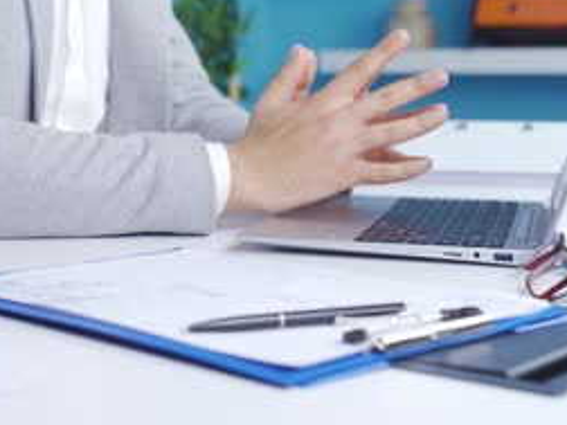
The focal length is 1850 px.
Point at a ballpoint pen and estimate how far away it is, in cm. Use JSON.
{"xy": [293, 318], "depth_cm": 98.9}
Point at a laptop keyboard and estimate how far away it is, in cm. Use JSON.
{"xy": [444, 223], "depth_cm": 135.2}
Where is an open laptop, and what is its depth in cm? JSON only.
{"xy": [453, 214], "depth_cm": 141.6}
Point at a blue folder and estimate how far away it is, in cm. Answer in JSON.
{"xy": [214, 356], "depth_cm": 94.5}
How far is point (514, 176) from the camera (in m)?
1.734
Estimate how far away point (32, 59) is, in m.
1.585
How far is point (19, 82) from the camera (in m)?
1.578
